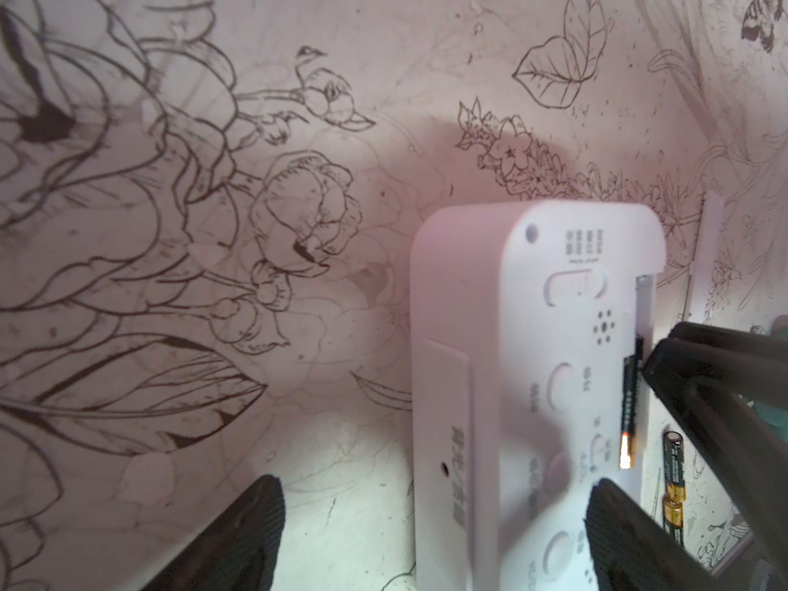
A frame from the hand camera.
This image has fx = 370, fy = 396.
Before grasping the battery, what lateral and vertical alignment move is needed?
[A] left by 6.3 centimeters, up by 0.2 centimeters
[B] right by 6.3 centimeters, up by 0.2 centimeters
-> [B] right by 6.3 centimeters, up by 0.2 centimeters
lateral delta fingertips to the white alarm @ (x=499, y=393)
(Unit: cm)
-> Right by 1.4 centimeters.
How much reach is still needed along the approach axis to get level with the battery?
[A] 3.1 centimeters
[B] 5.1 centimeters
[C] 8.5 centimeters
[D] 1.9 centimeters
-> [A] 3.1 centimeters
